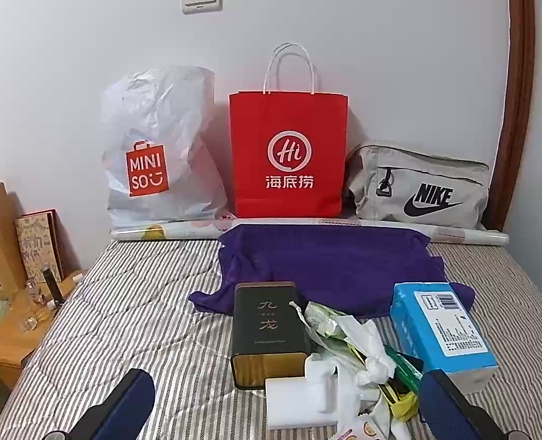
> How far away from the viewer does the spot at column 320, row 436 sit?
The camera is 259 mm from the spot at column 320, row 436.
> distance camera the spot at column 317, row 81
Looks like 676 mm.
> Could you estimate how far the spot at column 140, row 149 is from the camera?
That's 559 mm.
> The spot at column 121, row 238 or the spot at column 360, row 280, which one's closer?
The spot at column 360, row 280.
